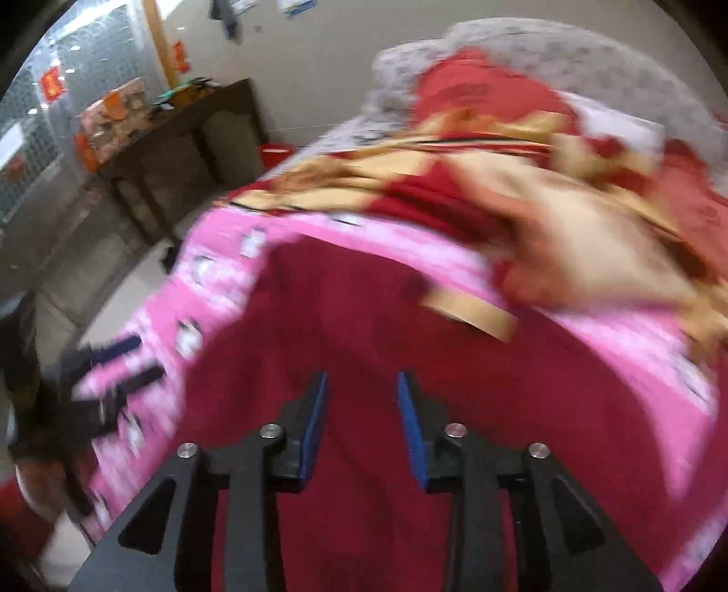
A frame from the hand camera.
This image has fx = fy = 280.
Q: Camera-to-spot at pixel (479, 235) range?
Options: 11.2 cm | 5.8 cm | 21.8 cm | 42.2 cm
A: 21.8 cm
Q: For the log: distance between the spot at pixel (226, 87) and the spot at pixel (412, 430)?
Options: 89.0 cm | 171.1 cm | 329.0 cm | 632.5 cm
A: 171.1 cm
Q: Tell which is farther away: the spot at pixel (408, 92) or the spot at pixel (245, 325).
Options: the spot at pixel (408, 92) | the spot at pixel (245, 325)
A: the spot at pixel (408, 92)
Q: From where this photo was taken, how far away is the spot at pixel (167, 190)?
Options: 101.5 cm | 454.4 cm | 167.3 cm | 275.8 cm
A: 167.3 cm
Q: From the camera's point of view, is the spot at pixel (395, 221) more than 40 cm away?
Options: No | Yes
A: No
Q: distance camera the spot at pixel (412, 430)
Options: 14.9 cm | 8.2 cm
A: 8.2 cm
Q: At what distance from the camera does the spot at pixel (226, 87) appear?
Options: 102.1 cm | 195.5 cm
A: 102.1 cm
